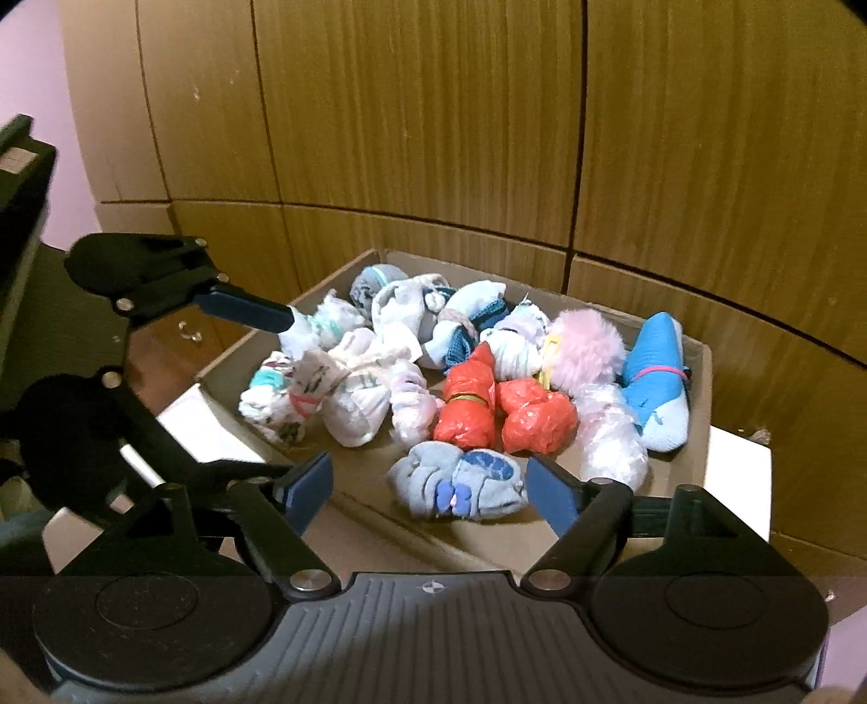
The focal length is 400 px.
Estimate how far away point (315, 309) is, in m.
0.321
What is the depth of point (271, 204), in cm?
41.6
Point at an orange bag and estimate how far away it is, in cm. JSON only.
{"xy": [465, 424], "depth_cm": 23.5}
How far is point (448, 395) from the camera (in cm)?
25.7
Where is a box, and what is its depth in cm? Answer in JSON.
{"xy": [516, 541], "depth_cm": 20.9}
